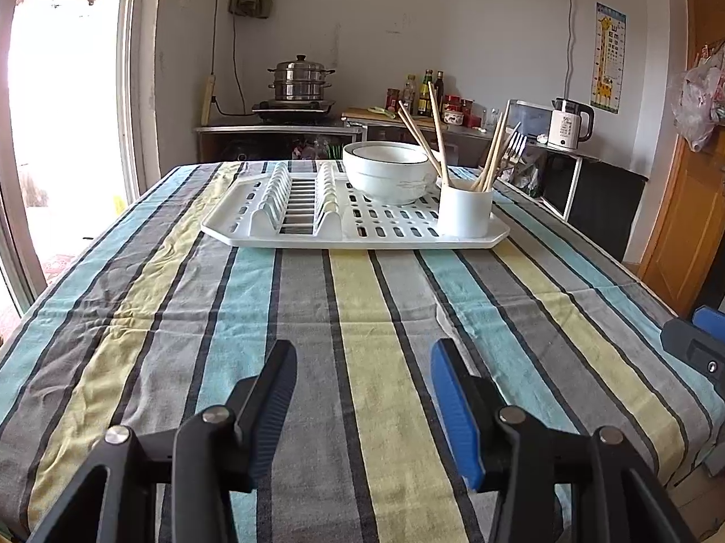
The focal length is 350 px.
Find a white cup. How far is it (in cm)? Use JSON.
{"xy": [466, 209], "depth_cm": 40.6}
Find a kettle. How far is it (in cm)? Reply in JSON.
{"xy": [566, 115], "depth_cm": 125.3}
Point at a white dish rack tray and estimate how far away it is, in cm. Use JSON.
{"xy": [331, 212], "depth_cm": 38.7}
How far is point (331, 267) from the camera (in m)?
0.358
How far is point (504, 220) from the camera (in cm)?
52.1
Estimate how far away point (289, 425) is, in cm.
18.9
